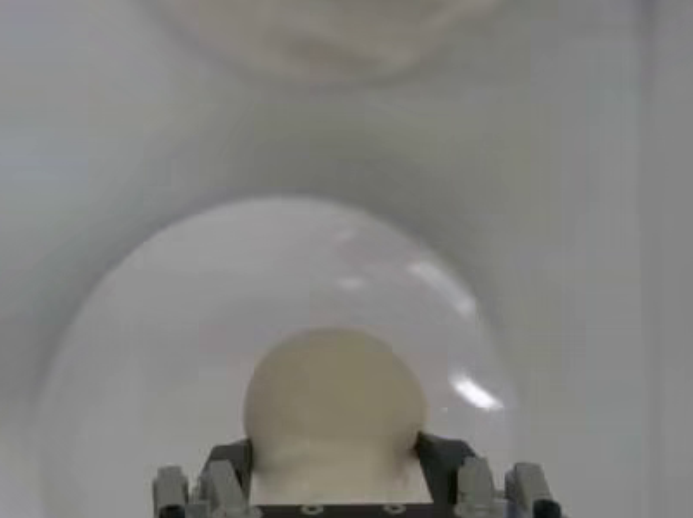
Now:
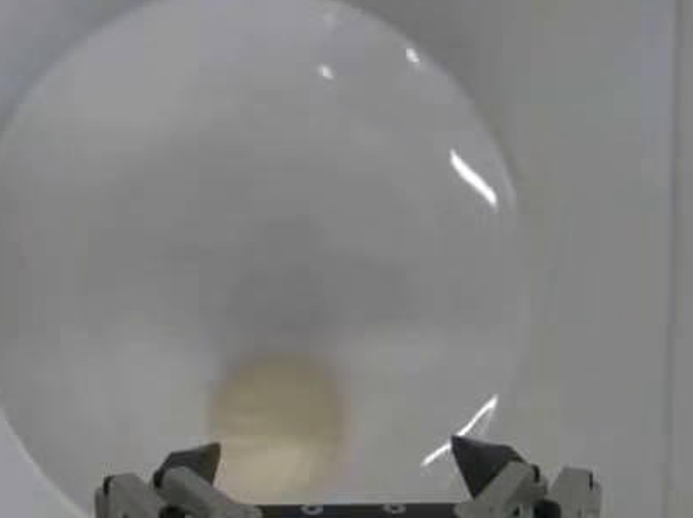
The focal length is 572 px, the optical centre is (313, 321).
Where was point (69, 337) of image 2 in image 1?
[111, 489]
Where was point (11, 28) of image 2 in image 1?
[76, 236]
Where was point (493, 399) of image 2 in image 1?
out of view
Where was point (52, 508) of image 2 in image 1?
out of view
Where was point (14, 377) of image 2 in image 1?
out of view
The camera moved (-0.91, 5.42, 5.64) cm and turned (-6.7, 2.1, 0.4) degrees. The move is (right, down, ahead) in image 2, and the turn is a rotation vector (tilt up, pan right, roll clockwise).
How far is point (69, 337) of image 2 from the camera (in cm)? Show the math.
Match in image 1: (111, 489)
Lens distortion: small
Without the rotation = (111, 489) rotated by (6.7, -2.1, -0.4) degrees = (94, 422)
Parallax in y = 422 - 337 = 85 px
Pixels from centre = 422 - 321 = 101 px
Depth = (focal length * move down - pixels from centre * move ahead) / parallax = (572 * 5.42 - 101 * 5.64) / 85 = (3100.24 - 569.64) / 85 = 2530.6 / 85 = 29.8 cm
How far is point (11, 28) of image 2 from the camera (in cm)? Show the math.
Match in image 1: (76, 236)
Lens distortion: small
Without the rotation = (76, 236) rotated by (6.7, -2.1, -0.4) degrees = (44, 166)
Parallax in y = 166 - 28 = 138 px
Pixels from centre = 166 - 321 = -155 px
Depth = (focal length * move down - pixels from centre * move ahead) / parallax = (572 * 5.42 - (-155) * 5.64) / 138 = (3100.24 - (-874.2)) / 138 = 3974.44 / 138 = 28.8 cm
